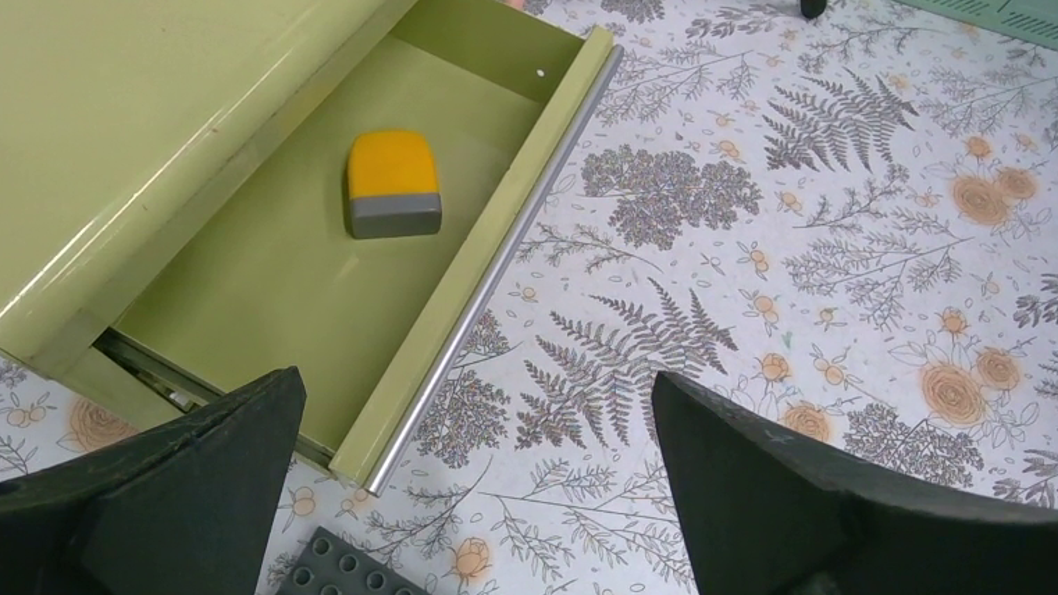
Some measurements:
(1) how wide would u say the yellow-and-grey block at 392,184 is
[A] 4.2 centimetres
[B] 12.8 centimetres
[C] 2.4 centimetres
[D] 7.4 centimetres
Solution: [A] 4.2 centimetres
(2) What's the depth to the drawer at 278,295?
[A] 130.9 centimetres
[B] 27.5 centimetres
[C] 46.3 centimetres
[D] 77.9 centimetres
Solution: [B] 27.5 centimetres
